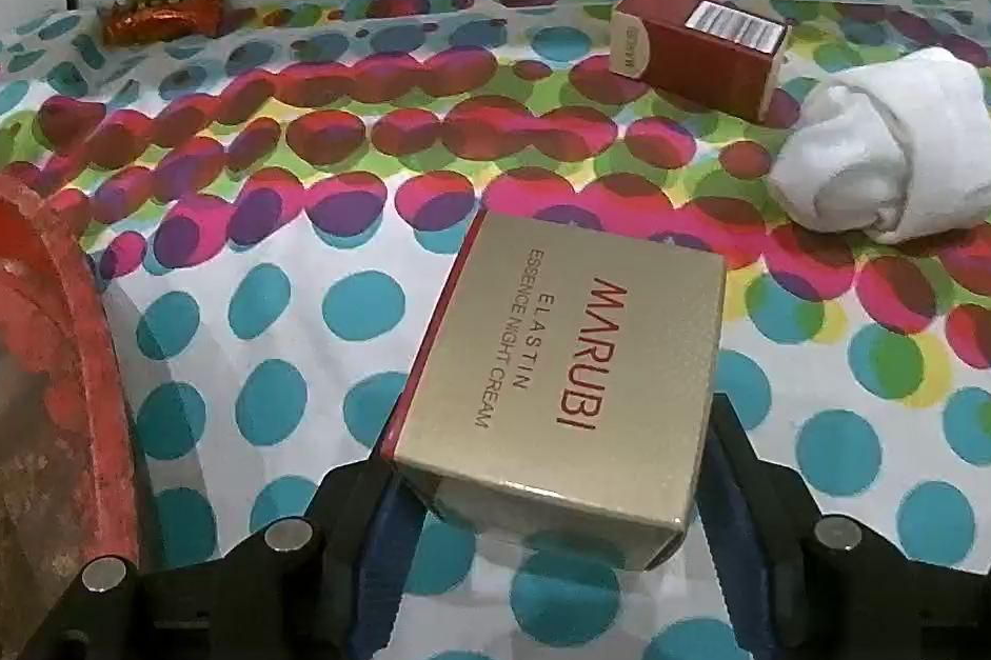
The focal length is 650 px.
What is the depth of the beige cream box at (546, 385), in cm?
9.0
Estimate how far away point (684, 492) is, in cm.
7.8
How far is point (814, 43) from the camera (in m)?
0.264
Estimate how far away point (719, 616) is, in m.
0.129
